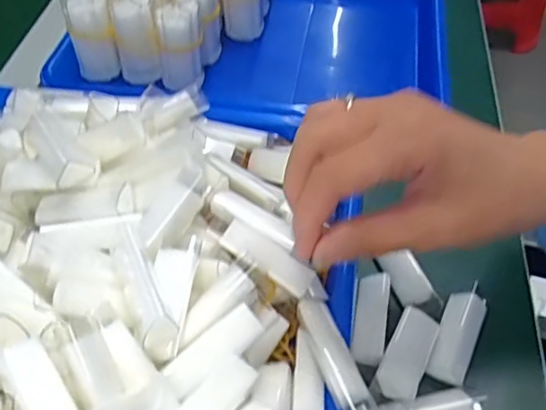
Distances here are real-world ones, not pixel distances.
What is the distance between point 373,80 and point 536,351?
405mm

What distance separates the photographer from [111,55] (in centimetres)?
47.5

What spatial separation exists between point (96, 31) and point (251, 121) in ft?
0.526

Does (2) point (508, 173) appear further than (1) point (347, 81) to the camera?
No

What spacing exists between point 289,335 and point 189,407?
8.7 centimetres

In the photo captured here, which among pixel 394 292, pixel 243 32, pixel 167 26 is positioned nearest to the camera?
pixel 394 292

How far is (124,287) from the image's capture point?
274 millimetres

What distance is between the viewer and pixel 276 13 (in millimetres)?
617

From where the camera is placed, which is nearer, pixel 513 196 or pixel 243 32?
pixel 513 196

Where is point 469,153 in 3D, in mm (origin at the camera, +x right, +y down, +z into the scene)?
(84, -22, 243)

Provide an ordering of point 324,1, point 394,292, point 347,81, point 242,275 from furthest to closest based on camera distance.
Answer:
point 347,81 > point 324,1 > point 394,292 > point 242,275

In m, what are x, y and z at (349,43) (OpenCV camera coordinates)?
(0.088, -0.185, 0.643)

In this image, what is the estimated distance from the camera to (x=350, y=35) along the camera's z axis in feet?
2.086

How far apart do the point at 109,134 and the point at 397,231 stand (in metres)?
0.199

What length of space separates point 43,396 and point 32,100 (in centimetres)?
21.7

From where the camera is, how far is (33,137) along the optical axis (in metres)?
0.332

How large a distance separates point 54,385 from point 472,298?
0.799 ft

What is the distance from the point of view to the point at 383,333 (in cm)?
33.8

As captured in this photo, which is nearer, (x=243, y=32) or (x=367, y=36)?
(x=243, y=32)

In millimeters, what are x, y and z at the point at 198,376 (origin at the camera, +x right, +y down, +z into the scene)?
(-34, 78, 254)

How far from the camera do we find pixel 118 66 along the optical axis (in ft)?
1.579

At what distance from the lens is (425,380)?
1.055 feet

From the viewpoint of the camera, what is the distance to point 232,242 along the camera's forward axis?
12.04 inches
